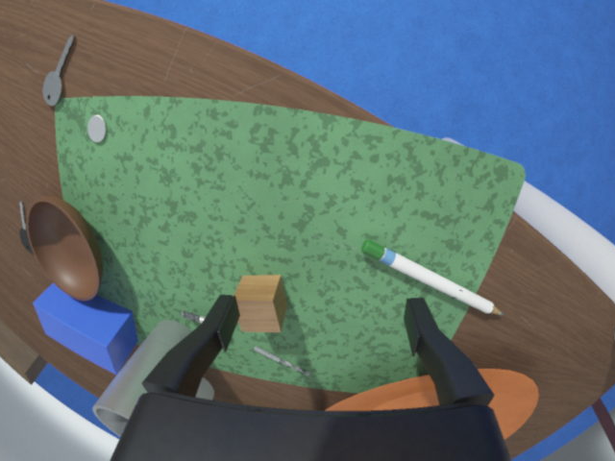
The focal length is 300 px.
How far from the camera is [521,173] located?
5.93 inches

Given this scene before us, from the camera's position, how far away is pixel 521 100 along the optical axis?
832 mm

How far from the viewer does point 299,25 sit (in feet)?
2.749

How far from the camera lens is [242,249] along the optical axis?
19.7cm

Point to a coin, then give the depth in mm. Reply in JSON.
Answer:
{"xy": [97, 128], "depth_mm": 167}

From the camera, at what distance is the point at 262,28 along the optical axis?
853mm

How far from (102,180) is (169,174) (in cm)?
6.3

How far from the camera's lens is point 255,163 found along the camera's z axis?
0.170 metres

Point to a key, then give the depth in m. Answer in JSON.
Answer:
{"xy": [57, 78], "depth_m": 0.150}

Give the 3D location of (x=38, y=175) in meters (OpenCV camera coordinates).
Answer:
(-0.239, -0.047, 0.192)

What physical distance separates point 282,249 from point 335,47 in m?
0.907

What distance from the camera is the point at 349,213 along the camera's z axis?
0.581ft

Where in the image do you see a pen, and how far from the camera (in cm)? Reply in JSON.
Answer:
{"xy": [427, 277], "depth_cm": 18.1}

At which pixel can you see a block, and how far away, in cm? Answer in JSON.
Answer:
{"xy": [88, 327], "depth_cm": 20.8}

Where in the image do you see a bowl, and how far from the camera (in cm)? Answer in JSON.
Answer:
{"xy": [64, 247], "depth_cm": 21.6}

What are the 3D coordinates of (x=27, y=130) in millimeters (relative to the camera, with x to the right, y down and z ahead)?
(-246, -85, 174)

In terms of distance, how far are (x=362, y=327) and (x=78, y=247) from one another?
249mm

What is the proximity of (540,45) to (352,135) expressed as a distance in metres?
1.169

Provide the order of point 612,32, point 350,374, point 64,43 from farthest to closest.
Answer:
point 612,32 → point 350,374 → point 64,43

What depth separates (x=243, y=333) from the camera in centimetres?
23.4

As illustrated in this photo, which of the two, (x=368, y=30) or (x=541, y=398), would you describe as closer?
(x=541, y=398)

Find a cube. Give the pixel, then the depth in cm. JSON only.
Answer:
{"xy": [261, 303], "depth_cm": 18.0}

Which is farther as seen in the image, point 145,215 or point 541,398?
point 541,398
